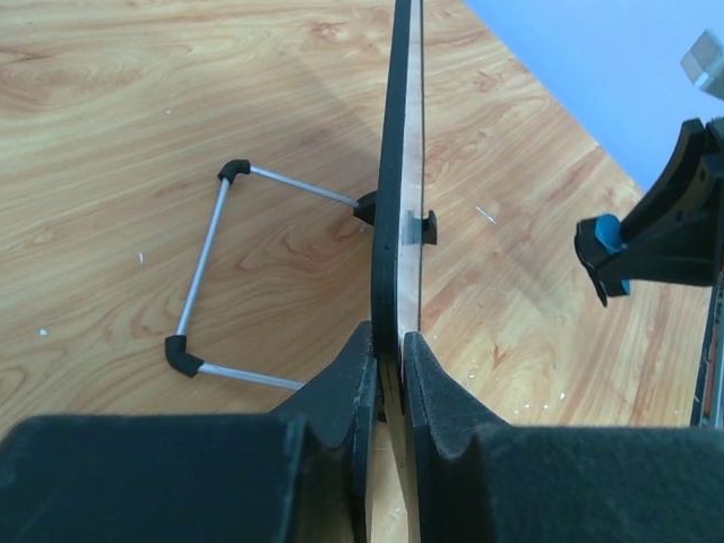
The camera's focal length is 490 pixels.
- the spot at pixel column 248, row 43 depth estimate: 17 in.
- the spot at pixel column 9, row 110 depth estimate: 12 in.
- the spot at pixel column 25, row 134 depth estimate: 12 in.
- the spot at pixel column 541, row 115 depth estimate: 27 in.
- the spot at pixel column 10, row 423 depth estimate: 9 in.
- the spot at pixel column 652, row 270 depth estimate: 14 in.
